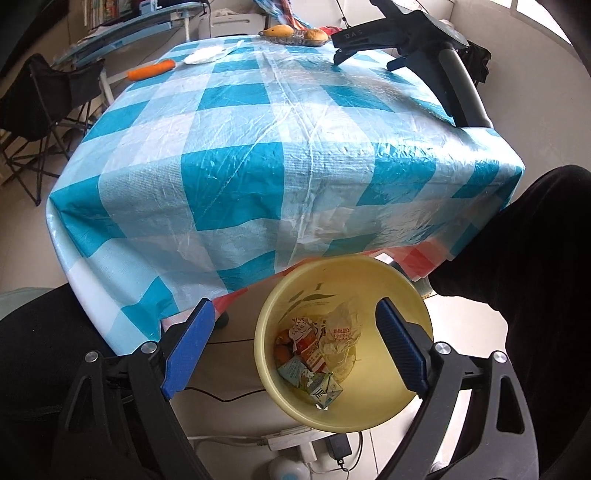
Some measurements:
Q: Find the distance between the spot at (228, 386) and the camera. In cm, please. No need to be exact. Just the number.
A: 38
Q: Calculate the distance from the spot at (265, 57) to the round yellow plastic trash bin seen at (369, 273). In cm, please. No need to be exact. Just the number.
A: 33
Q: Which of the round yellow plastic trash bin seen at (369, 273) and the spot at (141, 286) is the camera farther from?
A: round yellow plastic trash bin seen at (369, 273)
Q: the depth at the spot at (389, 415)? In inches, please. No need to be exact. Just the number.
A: 7
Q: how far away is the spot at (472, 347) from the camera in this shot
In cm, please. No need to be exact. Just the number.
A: 47
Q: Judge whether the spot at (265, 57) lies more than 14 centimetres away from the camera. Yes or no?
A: Yes.
